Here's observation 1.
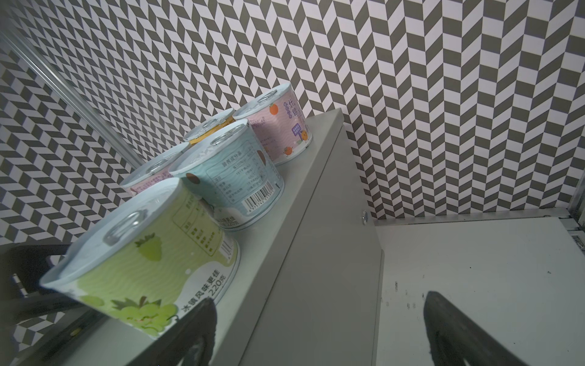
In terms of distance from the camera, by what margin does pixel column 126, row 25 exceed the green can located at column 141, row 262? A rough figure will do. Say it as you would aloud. Thirteen inches
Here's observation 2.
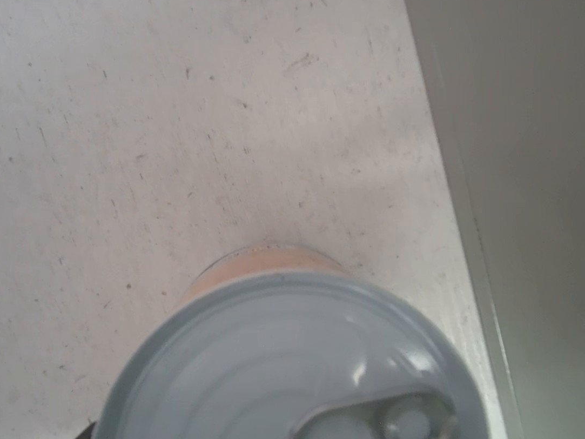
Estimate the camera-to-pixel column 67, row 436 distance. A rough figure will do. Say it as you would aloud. Five inches
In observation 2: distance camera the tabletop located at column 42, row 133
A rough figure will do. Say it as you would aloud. Five inches
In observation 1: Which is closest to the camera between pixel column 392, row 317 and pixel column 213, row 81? Pixel column 392, row 317
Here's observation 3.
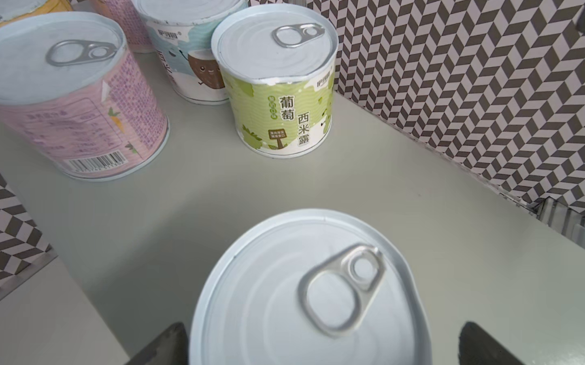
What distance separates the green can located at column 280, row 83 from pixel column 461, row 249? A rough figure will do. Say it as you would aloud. Six inches
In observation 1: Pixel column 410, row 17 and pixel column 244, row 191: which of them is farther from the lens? Pixel column 410, row 17
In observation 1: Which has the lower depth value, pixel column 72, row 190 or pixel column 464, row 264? Pixel column 464, row 264
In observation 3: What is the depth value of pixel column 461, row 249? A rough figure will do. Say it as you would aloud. Six inches
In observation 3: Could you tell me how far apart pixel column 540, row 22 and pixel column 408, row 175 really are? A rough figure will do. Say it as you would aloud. Nineteen inches
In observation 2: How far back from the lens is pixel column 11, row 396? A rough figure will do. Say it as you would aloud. Five inches
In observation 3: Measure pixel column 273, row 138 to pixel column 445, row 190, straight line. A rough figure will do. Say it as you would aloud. Five inches
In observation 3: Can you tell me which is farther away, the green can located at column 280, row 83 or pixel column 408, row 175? Pixel column 408, row 175
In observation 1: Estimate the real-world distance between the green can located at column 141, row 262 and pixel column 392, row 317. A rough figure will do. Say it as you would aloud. Sixteen inches
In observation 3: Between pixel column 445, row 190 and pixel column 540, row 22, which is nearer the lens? Pixel column 445, row 190
